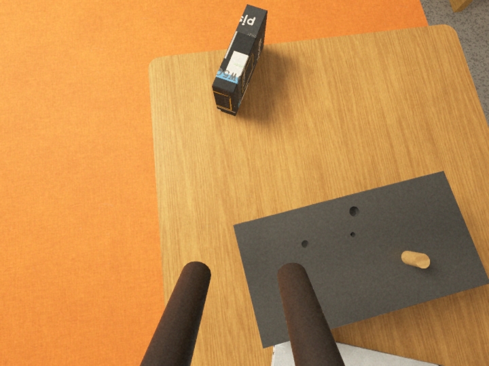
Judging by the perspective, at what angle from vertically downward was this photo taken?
roughly 10 deg

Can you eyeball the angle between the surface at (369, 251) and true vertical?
roughly 90 deg

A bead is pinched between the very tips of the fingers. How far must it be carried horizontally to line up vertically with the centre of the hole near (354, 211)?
roughly 10 centimetres

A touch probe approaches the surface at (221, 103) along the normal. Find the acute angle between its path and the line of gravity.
roughly 90 deg

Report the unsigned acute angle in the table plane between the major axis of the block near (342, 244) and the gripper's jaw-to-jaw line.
roughly 15 deg

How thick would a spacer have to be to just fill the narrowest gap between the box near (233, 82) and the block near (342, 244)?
roughly 12 centimetres

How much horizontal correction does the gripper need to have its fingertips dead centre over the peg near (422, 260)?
roughly 14 centimetres

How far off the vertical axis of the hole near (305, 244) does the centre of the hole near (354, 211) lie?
roughly 5 centimetres

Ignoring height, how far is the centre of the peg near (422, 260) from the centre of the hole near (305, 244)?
roughly 9 centimetres

